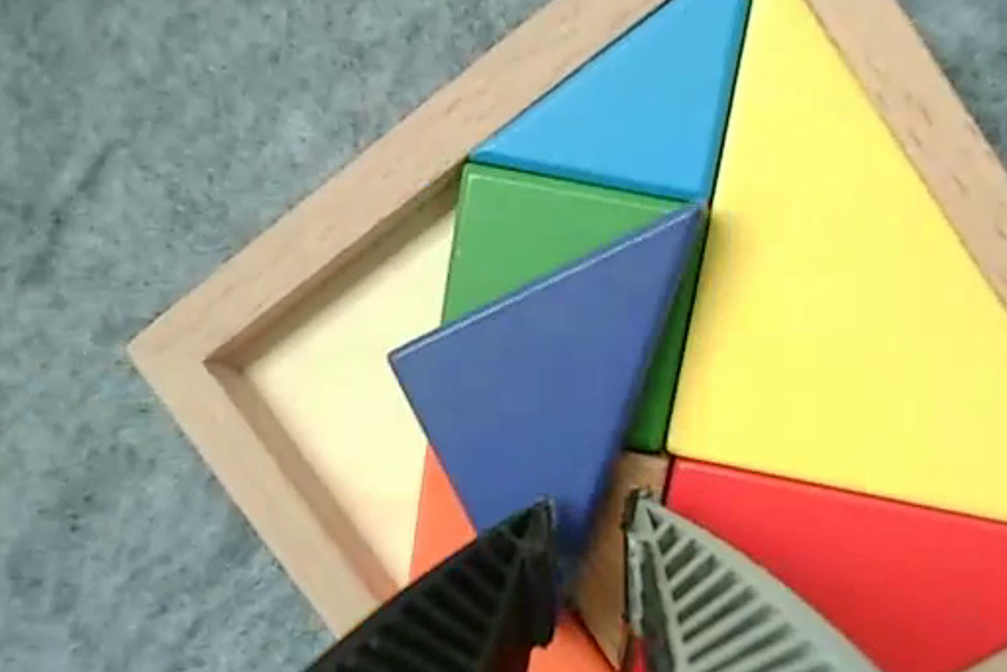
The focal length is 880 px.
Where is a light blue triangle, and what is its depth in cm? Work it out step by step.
Position in the image: (635, 95)
Opposite edges: (611, 46), (711, 175)
Size in pixels = √((711 − 611)² + (175 − 46)²) = 163 px
Actual size ≈ 2.2 cm
Distance = focal length × actual size / size in pixels = 880 × 2.2 / 163 = 11.9 cm
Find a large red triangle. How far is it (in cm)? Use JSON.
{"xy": [917, 568], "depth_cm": 12.6}
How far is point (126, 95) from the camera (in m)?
0.140
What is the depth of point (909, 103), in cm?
11.6
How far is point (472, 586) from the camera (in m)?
0.108
